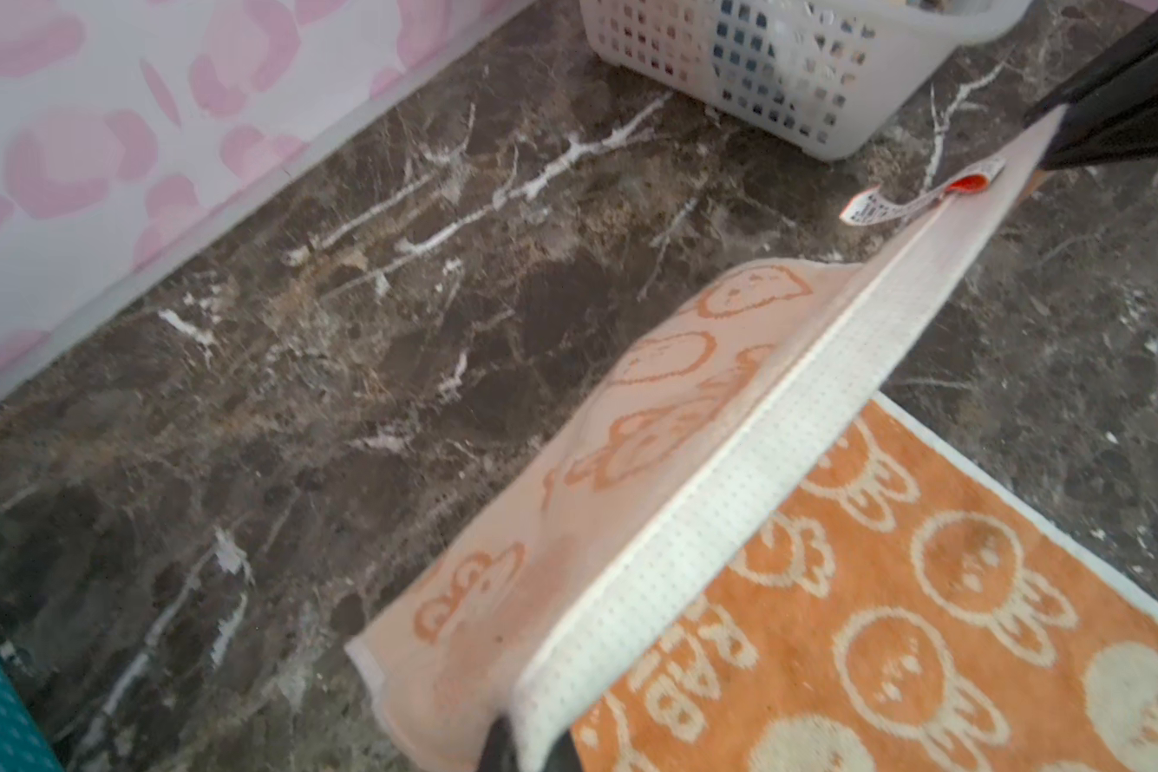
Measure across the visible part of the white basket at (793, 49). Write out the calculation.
True span ≈ 23.2 cm
Opposite edges: (585, 29), (1007, 29)
Apparent span = 1007 - 585 = 422 px
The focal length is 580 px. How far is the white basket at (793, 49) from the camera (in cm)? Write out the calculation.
Depth = focal length × true span / apparent span = 580 × 23.2 / 422 = 31.9 cm
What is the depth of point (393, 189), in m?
0.365
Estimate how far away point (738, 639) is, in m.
0.249
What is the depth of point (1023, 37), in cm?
41.8
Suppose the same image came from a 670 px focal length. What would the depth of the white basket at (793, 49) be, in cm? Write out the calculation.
Depth = focal length × true span / apparent span = 670 × 23.2 / 422 = 36.8 cm
